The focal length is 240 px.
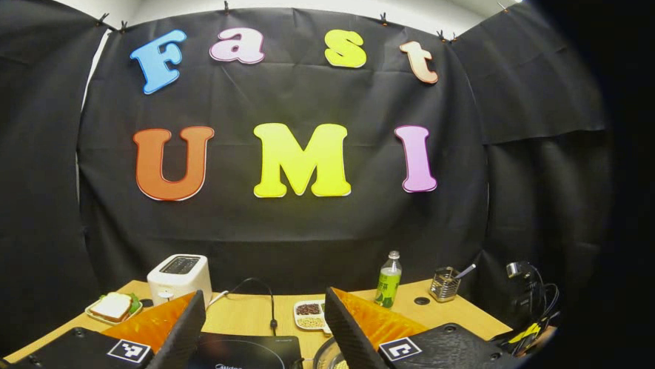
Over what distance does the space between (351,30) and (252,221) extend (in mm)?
1052

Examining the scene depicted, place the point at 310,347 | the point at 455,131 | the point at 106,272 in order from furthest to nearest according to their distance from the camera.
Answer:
the point at 455,131 > the point at 106,272 > the point at 310,347

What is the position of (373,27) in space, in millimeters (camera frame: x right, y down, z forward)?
(293, -871, 927)

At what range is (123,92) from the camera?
0.595 metres

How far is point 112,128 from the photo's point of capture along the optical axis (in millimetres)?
578

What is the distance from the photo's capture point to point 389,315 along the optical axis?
10.6cm

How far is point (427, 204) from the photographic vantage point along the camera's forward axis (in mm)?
888

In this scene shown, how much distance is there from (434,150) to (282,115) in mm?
626

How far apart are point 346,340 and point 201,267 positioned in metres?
0.562

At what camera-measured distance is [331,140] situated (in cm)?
83.9

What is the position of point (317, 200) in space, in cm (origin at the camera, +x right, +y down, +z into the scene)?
(-3.2, 6.2, 81.6)

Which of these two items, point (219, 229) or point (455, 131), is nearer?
point (219, 229)

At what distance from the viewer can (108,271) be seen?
542 mm

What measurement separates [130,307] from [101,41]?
4.102 feet

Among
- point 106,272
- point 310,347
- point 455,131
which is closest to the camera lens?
point 310,347

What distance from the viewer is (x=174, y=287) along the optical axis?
39.1cm

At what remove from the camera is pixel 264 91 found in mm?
777

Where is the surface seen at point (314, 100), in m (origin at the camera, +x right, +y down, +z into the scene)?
(-0.033, -0.352, 0.829)

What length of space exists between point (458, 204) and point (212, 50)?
1.223 m

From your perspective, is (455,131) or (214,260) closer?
(214,260)

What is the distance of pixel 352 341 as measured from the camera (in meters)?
0.087

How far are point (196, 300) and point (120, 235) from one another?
0.815 meters
